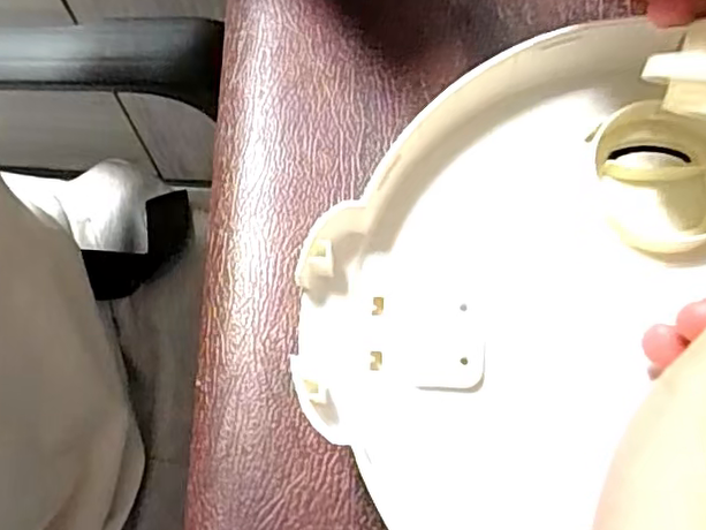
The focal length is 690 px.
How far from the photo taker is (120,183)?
486 mm

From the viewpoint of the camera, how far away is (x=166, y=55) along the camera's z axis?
439mm

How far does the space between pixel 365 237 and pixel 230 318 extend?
0.210 ft

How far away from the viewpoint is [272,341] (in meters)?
0.254

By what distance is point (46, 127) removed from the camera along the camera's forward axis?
908 millimetres

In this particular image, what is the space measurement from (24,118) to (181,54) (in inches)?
22.37

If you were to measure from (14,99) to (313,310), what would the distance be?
0.822 metres

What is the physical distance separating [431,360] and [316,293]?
0.042 m

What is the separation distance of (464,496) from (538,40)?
145mm

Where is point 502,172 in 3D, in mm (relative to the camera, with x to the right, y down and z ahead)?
(51, -31, 239)

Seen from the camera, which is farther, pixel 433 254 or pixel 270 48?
pixel 270 48

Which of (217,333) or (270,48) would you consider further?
(270,48)

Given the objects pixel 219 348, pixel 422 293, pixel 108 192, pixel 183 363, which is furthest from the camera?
pixel 108 192

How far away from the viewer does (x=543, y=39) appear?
22.9 centimetres

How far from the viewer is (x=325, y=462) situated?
0.785 ft

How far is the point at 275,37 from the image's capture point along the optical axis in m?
0.299

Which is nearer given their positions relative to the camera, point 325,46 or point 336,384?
point 336,384

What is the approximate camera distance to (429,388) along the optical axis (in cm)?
21.7

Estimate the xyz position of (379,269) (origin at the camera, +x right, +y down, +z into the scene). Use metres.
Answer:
(0.009, 0.001, 0.229)

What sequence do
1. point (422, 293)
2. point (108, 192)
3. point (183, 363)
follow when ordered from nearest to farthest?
1. point (422, 293)
2. point (183, 363)
3. point (108, 192)

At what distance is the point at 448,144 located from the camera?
0.798 feet

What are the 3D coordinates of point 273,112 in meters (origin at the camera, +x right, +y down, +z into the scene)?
(-0.033, -0.064, 0.288)

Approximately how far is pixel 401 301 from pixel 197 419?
0.087 metres
